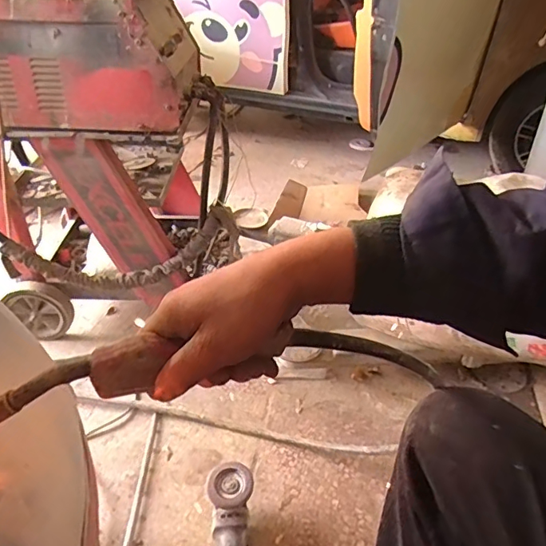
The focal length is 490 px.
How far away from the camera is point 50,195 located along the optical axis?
1200 mm

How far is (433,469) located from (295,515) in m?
0.55

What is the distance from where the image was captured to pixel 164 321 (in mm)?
377

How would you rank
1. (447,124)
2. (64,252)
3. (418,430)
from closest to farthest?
(418,430) → (64,252) → (447,124)

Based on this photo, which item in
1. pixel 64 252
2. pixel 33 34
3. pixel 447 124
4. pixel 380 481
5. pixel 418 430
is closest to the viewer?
pixel 418 430

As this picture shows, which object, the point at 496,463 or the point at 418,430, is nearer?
the point at 496,463

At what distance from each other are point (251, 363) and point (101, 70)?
0.81 m

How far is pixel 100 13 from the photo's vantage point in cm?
90.0

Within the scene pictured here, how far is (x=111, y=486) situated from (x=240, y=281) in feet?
2.87

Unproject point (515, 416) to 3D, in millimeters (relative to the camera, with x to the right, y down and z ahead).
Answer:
(264, 154, 550)

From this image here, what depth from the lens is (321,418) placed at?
3.905 feet

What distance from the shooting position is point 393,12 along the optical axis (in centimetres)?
128.2

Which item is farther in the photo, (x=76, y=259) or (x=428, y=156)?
(x=428, y=156)

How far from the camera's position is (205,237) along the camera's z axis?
123.4 centimetres

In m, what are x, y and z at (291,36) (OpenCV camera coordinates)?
(0.087, -1.093, 2.166)

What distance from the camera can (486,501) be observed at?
0.51 m

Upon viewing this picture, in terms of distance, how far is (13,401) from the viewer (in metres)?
0.36

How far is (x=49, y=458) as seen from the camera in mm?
513

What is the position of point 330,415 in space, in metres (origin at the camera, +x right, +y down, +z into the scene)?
(0.137, 0.333, 1.198)

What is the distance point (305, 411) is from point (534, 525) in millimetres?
745

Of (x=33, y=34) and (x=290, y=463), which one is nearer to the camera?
(x=33, y=34)

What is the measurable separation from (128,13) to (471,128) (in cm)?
159.7

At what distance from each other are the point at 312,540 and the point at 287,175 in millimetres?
1553
